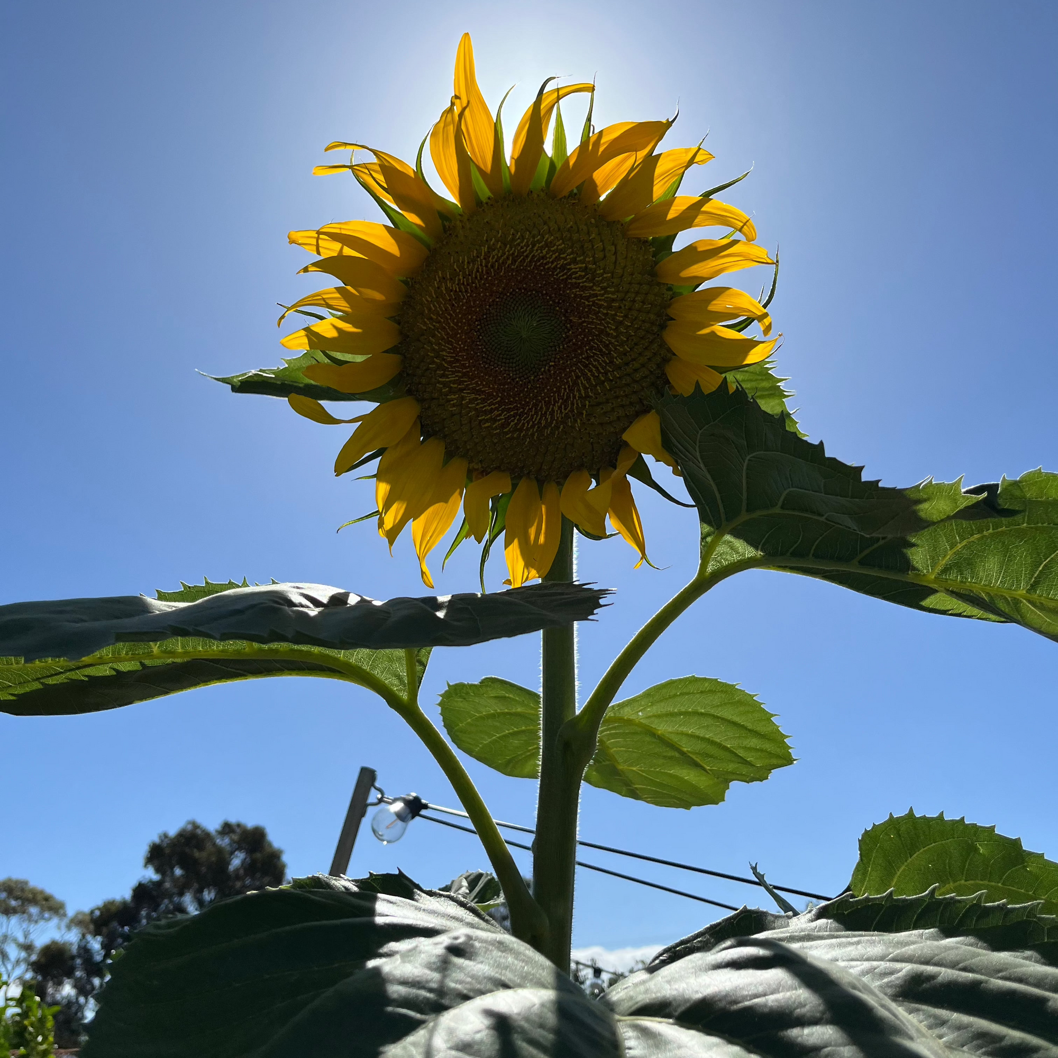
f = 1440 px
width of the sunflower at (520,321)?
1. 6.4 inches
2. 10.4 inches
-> 2
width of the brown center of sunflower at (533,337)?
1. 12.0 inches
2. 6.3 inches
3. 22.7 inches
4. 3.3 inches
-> 2
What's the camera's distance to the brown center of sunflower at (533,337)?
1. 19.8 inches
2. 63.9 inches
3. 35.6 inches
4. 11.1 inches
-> 3
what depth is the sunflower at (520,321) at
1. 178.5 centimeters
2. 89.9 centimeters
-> 2
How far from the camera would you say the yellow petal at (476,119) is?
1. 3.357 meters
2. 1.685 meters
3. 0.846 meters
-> 3
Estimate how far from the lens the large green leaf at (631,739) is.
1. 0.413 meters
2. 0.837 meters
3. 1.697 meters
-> 2
